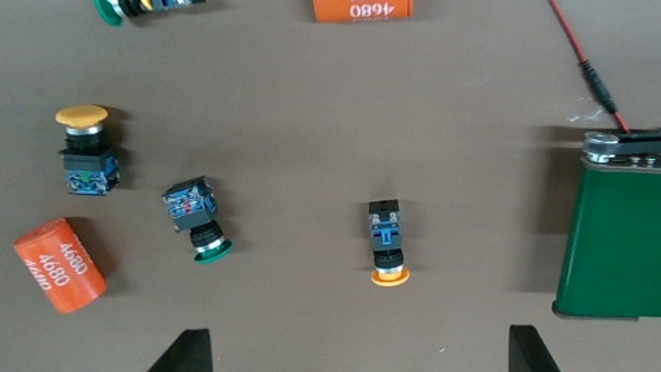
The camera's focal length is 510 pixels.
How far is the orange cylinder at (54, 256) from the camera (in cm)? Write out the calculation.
True size ≈ 8.7 cm
Opposite edges: (36, 228), (85, 305)
Apparent size = √((85 - 36)² + (305 - 228)²) = 91 px
Depth = focal length · true size / apparent size = 510 · 8.7 / 91 = 48.8 cm
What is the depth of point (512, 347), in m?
0.143
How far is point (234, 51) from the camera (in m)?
0.452
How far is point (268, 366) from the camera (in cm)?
56.6
